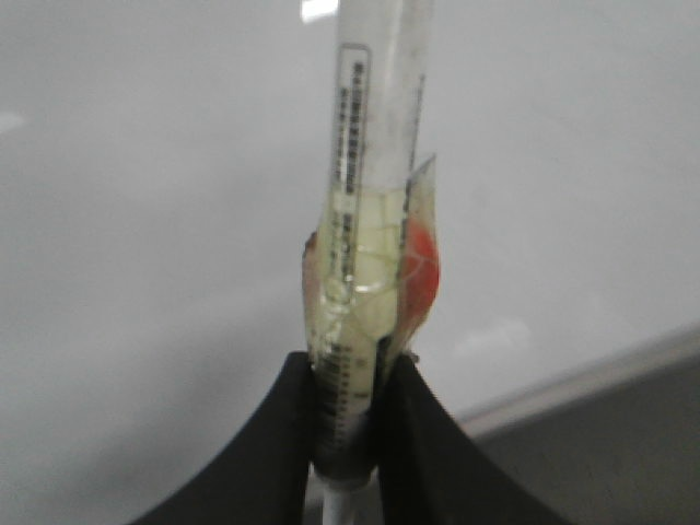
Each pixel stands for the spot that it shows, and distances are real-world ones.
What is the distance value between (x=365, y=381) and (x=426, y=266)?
2.5 cm

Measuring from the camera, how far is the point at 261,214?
212mm

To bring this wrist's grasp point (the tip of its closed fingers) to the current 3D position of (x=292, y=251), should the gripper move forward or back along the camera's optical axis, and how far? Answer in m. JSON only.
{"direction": "forward", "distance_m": 0.105}

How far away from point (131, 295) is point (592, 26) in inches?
8.10

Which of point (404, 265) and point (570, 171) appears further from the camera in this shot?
point (570, 171)

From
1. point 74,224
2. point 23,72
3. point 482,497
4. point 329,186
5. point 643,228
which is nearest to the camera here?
point 482,497

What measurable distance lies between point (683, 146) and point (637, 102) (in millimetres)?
34

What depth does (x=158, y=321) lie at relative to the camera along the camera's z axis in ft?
0.728

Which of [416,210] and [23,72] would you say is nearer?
[416,210]

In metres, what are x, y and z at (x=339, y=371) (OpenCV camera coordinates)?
(-0.002, 0.024, 0.099)

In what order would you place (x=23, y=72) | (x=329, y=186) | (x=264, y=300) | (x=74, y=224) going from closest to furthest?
(x=329, y=186), (x=23, y=72), (x=74, y=224), (x=264, y=300)

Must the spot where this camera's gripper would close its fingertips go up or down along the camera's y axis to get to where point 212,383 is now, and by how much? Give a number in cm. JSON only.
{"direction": "down", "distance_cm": 3.0}

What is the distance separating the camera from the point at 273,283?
22.6cm

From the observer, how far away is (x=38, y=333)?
0.213 meters

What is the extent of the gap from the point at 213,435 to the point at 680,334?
0.246 m

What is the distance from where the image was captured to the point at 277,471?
0.236 ft

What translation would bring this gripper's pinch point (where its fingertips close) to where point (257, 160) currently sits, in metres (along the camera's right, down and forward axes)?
(-0.034, -0.063, 0.086)

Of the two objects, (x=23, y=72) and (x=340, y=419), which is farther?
(x=23, y=72)

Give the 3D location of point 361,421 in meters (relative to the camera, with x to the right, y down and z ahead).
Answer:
(0.002, 0.035, 0.103)

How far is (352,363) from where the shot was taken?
0.322 feet

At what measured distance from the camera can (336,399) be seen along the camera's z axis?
101 mm

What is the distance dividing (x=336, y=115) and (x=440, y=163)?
0.139 metres

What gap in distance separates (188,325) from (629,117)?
202 mm

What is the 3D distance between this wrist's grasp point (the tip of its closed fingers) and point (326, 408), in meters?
0.014

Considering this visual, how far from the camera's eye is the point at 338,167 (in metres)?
0.087

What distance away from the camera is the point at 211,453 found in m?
0.257

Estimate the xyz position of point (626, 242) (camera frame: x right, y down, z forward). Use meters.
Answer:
(0.129, 0.001, 0.254)
